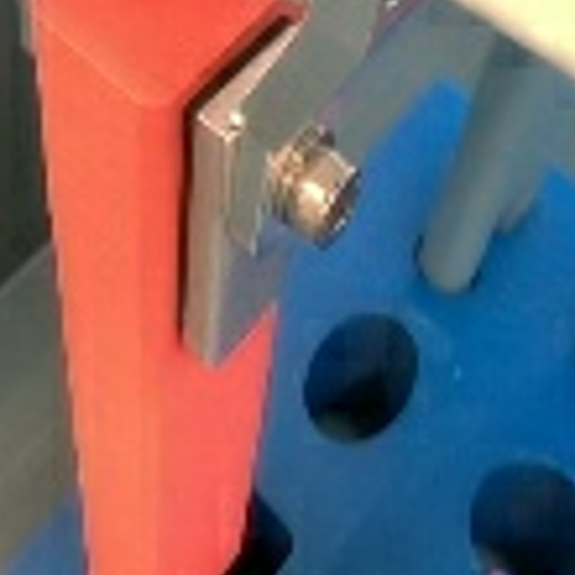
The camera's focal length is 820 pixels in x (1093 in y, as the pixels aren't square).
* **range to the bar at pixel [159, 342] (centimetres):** 13.9
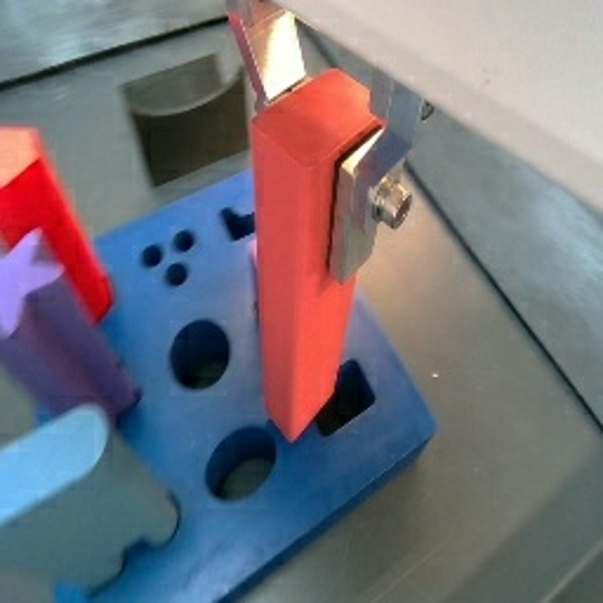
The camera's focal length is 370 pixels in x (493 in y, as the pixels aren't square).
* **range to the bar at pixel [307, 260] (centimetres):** 14.0
